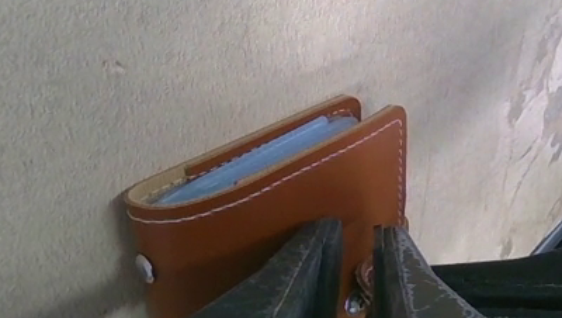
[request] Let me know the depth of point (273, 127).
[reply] about 6.2 in
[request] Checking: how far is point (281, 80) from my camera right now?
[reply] about 6.2 in
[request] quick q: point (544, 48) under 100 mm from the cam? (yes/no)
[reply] no
